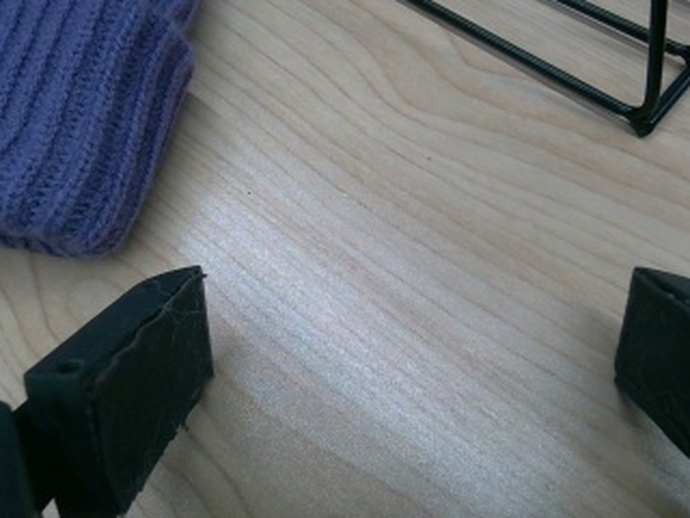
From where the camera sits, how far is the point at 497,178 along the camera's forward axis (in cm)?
11.9

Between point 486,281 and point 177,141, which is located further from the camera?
point 177,141

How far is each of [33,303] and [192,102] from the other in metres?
0.068

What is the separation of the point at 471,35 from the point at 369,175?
0.063m

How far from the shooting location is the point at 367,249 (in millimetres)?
112

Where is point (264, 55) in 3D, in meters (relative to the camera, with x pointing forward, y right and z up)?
(0.146, -0.025, 0.063)

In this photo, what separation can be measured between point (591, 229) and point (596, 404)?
42 millimetres

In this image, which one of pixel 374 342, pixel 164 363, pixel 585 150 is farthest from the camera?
pixel 585 150

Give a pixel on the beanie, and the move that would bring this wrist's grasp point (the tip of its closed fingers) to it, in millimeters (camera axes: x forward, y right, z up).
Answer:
(33, 98), offset (-5, -84, 42)

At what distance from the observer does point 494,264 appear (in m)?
0.108

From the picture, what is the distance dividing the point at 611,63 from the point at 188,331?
139 millimetres

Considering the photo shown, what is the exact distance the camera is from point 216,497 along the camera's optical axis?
89 mm

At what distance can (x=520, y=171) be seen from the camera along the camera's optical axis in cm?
11.9

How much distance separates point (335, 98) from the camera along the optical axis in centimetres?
13.5

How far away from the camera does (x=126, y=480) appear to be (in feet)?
0.210

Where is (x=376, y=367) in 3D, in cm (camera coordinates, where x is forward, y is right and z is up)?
(9.9, 0.7, -2.3)

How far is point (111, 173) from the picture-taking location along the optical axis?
0.108 meters

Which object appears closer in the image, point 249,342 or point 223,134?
point 249,342
